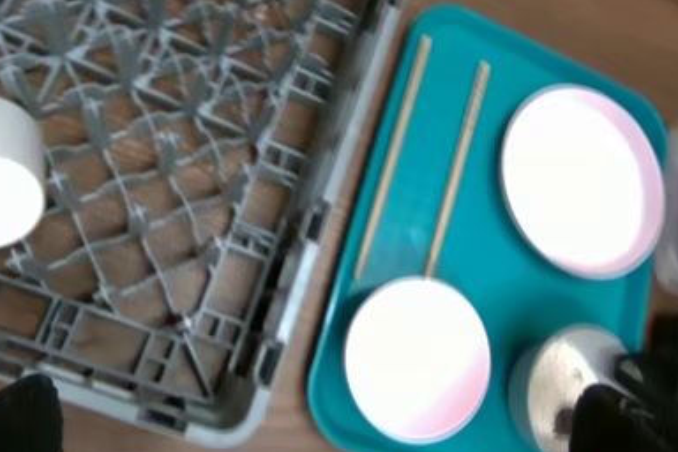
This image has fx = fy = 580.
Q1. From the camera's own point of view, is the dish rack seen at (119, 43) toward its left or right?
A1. left

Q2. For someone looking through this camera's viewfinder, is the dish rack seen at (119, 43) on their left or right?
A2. left

